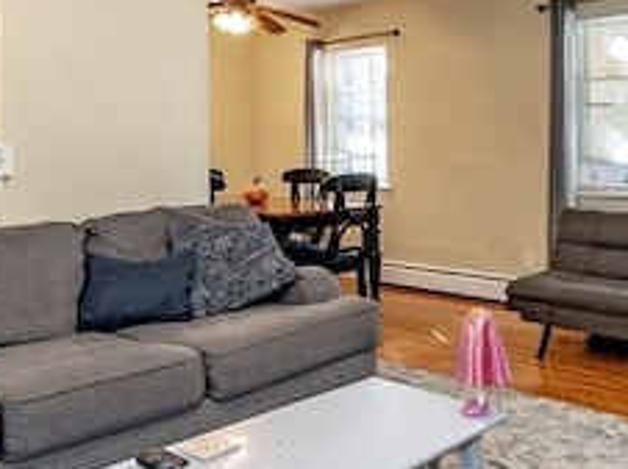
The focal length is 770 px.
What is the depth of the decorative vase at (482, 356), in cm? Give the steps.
Endpoints: (472, 308), (488, 414)
Physical size ~ 30.0 cm
Size in the image = sqrt((488 - 472)**2 + (414 - 308)**2) = 107 px
Distance from the camera = focal length * physical size / size in the image = 770 * 30.0 / 107 = 215.9 cm
